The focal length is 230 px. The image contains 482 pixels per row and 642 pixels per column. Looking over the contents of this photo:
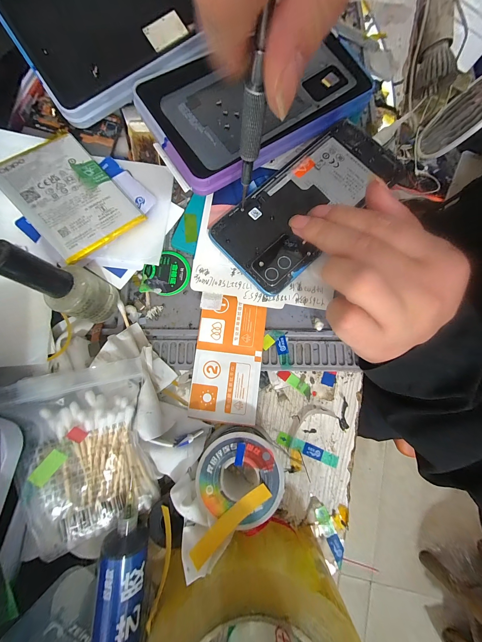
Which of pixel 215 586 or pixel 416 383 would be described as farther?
pixel 416 383

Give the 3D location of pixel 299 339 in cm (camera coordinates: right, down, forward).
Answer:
(4.6, 1.4, 18.1)

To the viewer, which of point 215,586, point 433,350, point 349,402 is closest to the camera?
point 215,586

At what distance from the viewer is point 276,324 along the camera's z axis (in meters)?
0.185

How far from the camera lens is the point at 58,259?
16.6 centimetres

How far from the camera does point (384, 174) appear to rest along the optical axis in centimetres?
19.4

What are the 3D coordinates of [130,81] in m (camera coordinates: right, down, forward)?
(-0.084, -0.183, 0.176)

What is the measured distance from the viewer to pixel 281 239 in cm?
17.9

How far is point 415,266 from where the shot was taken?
129mm

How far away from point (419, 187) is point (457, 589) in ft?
3.960

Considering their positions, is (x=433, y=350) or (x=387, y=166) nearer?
(x=433, y=350)

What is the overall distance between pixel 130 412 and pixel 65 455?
39 millimetres

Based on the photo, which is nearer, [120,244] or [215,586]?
[215,586]

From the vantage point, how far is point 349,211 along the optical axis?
15.6 centimetres

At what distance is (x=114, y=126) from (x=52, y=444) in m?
0.241

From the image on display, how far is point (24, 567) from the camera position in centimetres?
13.8

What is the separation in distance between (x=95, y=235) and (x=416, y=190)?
0.901 m

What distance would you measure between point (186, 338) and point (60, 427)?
9.1 cm

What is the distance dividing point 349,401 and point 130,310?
0.186 meters

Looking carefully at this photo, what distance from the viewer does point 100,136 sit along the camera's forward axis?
189mm

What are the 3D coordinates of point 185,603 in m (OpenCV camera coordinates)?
(-0.029, 0.148, 0.121)

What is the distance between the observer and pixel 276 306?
0.178m

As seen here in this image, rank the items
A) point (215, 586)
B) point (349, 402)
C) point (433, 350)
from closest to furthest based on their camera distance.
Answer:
point (215, 586) < point (433, 350) < point (349, 402)
